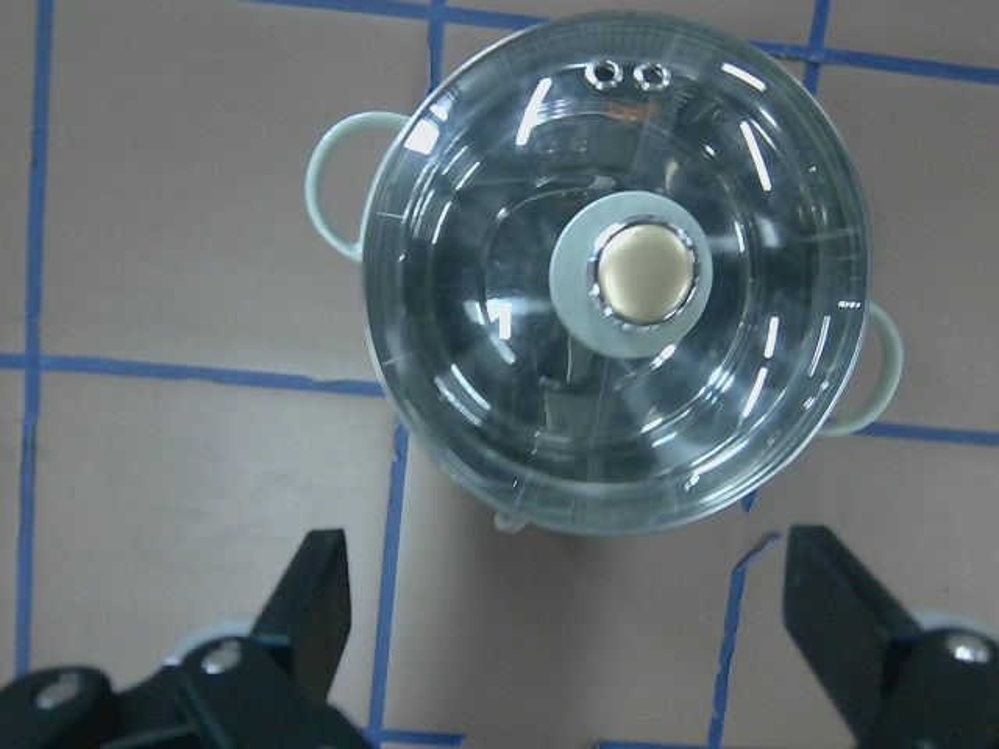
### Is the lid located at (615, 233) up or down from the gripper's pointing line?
up

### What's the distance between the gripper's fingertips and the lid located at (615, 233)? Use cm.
15

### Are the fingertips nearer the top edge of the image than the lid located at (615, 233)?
no

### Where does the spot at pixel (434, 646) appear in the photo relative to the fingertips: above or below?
below

